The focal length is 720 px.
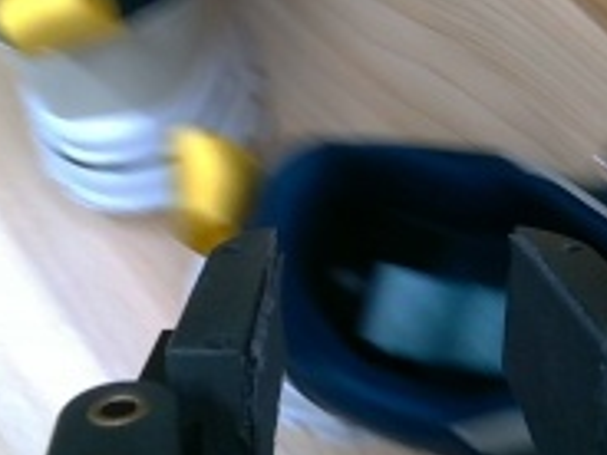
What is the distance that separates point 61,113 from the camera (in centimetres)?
22.3

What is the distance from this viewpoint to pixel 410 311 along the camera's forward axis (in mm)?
178

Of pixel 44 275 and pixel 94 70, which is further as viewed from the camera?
pixel 44 275

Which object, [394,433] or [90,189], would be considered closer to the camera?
[394,433]

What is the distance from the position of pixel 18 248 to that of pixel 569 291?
8.88 inches

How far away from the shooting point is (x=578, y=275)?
0.085m

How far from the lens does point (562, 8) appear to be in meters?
0.274

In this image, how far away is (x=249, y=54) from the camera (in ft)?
0.909

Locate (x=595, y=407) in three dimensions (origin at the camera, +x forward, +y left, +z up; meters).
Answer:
(0.073, -0.030, -0.019)

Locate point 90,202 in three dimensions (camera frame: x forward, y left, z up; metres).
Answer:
(0.251, 0.073, 0.008)

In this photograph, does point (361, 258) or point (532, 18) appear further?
point (532, 18)

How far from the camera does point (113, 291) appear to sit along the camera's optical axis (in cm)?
25.5

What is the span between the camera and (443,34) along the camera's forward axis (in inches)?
10.82

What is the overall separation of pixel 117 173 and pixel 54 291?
5.4cm

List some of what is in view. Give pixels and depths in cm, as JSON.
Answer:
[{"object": "navy collar", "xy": [397, 189], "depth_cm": 17.7}]

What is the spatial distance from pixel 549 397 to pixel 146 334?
18.4cm

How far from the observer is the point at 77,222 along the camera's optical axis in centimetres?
26.4
